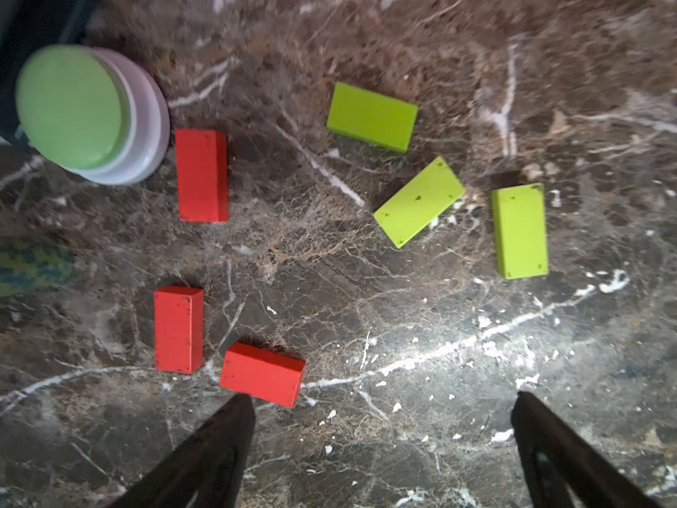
Please give the horizontal and the vertical move that line up the jaws with the button located at (74, 108). -> Correction is 20cm left and 8cm up.
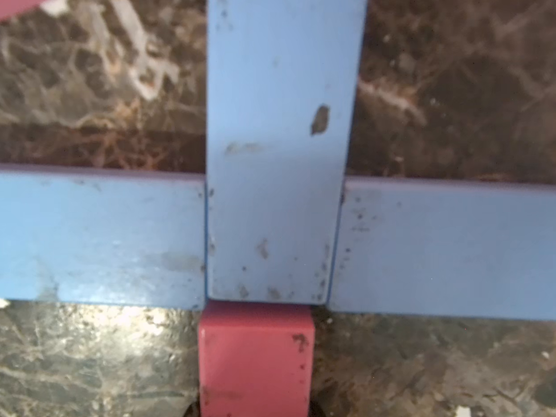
Please give the horizontal and the vertical move that line up the jaws with the pink block located at (253, 362). -> Correction is 0cm right and 3cm up.
